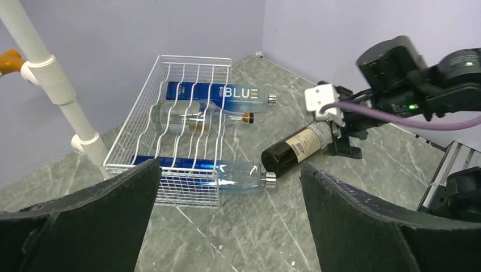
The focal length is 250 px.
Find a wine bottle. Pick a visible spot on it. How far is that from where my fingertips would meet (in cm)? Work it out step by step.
Where the fingertips would meet: pixel (229, 166), depth ≈ 14.9 cm
Wine bottle: pixel (287, 152), depth ≈ 55.3 cm
Ahead = object depth - fingertip depth = 55.3 - 14.9 = 40.4 cm
Right of the fingertips ≈ 11.4 cm
Down from the fingertips ≈ 1.7 cm
Total distance = √(ahead² + right² + down²) = √(40.4² + 11.4² + 1.7²) = 42.0 cm
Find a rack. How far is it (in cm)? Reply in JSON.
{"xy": [202, 144], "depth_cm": 64.8}
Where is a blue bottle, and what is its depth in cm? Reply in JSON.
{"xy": [248, 99], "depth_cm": 68.2}
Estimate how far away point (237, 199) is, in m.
0.550
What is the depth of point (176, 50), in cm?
71.0
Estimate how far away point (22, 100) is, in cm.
50.1
